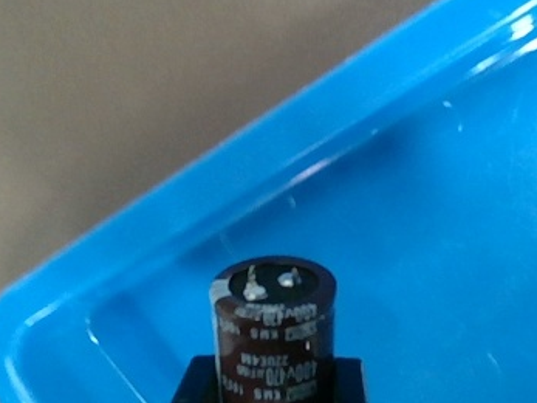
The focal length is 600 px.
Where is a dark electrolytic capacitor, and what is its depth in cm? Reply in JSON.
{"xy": [271, 303], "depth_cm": 13.6}
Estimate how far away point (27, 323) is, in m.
0.186
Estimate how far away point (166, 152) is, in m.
0.196
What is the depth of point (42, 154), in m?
0.205
